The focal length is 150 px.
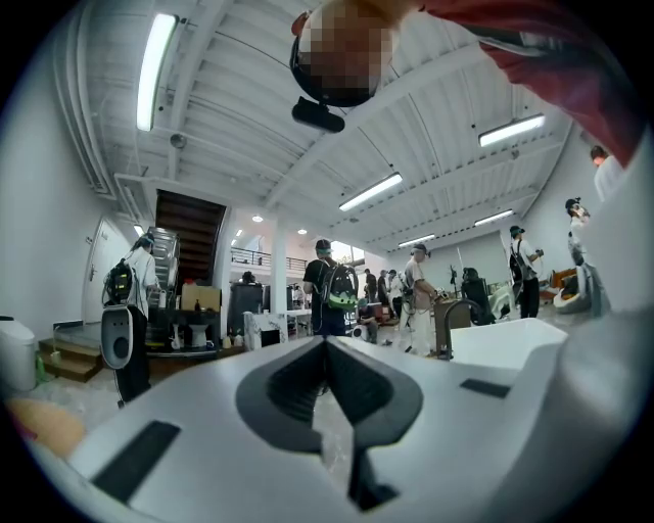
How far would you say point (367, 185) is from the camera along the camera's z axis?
258.6cm

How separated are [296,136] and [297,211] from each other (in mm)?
1801

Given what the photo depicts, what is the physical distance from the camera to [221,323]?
1.995 meters

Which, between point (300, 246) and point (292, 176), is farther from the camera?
point (300, 246)

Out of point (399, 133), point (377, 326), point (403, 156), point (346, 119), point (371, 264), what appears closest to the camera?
point (346, 119)

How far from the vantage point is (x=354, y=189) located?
2.701 m

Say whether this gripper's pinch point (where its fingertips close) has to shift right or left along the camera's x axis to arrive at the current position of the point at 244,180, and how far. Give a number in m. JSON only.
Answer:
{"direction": "left", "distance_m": 1.354}

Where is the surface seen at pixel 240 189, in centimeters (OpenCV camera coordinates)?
(-150.4, -125.3, 237.1)

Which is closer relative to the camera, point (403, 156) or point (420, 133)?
point (420, 133)

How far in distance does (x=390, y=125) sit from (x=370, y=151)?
18.74 inches

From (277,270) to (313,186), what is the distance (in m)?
1.616

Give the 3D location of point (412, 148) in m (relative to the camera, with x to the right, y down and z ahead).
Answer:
(1.245, -1.628, 1.776)

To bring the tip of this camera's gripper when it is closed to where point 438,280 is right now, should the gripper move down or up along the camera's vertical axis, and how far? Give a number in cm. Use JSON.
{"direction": "down", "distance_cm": 60.2}

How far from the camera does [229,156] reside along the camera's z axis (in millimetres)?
1707

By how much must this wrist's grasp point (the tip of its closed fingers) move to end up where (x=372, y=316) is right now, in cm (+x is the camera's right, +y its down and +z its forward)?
(99.0, 115.3, 305.1)

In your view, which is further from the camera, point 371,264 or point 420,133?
point 371,264

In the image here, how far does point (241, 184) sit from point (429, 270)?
567.4 cm

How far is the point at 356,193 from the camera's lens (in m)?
2.811

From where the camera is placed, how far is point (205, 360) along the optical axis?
128.9 centimetres

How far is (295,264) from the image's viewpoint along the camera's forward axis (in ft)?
15.393

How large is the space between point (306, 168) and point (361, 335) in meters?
3.089

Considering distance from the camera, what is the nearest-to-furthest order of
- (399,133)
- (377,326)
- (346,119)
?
(346,119) < (399,133) < (377,326)

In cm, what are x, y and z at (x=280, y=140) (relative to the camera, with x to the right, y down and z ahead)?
(-58.4, -153.7, 163.5)

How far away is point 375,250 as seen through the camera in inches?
187.64

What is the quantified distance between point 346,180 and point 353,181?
0.112 metres

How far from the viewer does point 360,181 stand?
8.144ft

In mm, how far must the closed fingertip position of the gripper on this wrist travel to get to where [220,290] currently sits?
2389
